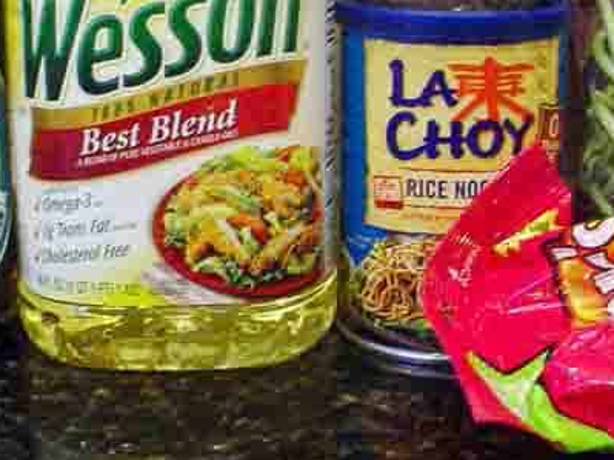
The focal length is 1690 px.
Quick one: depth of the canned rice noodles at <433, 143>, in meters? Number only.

0.561

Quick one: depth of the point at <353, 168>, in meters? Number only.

0.581

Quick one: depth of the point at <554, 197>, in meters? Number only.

0.570

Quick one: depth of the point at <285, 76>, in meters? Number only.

0.565

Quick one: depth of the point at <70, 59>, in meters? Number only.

0.555

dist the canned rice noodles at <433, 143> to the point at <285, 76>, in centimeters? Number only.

5.4

